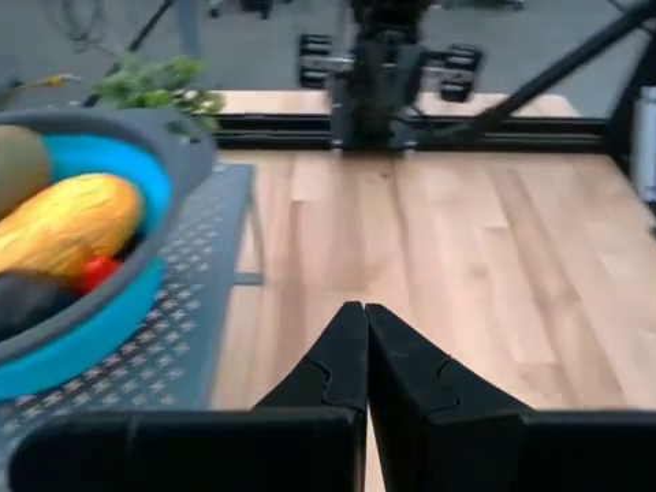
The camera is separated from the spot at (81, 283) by 254 millimetres.
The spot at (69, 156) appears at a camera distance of 296 millimetres.
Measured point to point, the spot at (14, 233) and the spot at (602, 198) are 649 millimetres apart.
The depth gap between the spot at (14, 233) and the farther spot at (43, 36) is 2691 millimetres.
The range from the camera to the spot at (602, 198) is 594 millimetres.
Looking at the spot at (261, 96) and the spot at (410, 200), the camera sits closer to the spot at (410, 200).
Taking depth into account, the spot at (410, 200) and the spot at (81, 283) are 426 millimetres apart.
